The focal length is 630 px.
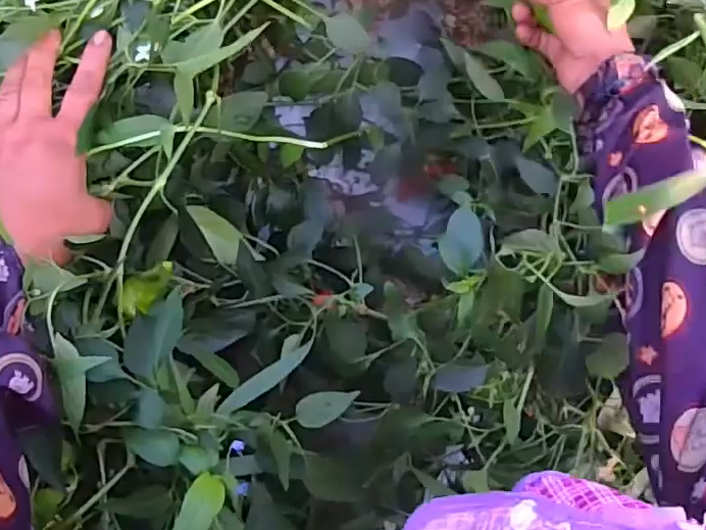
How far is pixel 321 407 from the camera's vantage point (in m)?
0.346

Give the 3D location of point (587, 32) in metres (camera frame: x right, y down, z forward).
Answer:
(0.164, -0.163, 0.397)

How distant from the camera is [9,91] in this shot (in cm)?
35.1

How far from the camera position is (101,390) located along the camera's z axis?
0.318m

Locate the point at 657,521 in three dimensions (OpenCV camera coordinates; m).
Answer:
(0.064, 0.054, 0.114)

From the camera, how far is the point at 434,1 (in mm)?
660

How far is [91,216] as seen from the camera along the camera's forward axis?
352mm

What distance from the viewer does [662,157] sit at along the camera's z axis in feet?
1.160

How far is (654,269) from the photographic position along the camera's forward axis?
32.7 cm

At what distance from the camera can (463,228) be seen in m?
0.382

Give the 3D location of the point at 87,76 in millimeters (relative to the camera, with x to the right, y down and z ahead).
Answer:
(-171, -119, 363)

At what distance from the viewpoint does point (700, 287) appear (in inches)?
12.13
